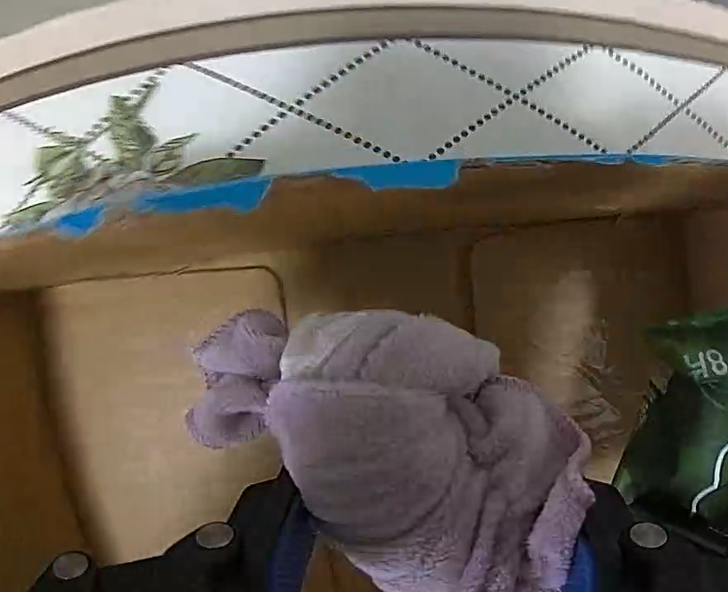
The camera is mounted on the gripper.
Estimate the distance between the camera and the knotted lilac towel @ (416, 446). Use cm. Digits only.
9.0
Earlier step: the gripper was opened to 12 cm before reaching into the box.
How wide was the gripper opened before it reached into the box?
It was opened to 12 cm.
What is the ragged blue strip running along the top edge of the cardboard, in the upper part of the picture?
It looks like torn blue tape.
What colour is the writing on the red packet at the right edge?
The packet at the right edge is green, not red, and its writing is white.
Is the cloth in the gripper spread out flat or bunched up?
The cloth is bunched up.
